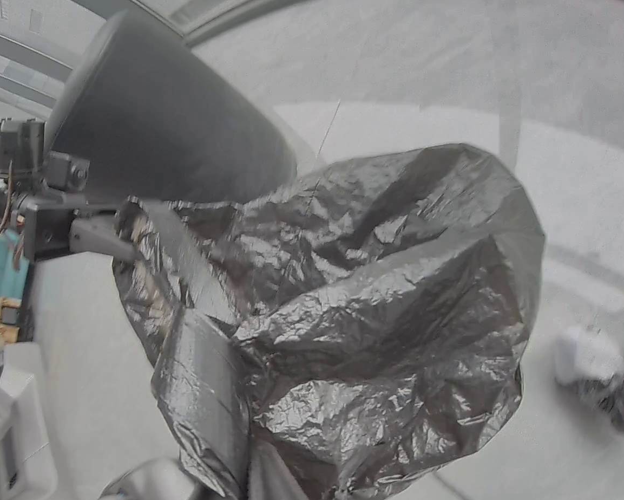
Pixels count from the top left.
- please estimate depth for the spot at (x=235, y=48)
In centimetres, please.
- 94.3 centimeters
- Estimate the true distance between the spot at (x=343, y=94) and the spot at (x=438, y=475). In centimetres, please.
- 71.0 centimeters
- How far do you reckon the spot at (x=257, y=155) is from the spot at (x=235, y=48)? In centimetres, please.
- 78.8 centimeters
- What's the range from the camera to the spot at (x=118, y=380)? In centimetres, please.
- 73.7 centimeters
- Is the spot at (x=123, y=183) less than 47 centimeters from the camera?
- Yes
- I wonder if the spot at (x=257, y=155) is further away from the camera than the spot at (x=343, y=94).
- No
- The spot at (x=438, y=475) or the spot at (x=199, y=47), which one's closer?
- The spot at (x=438, y=475)
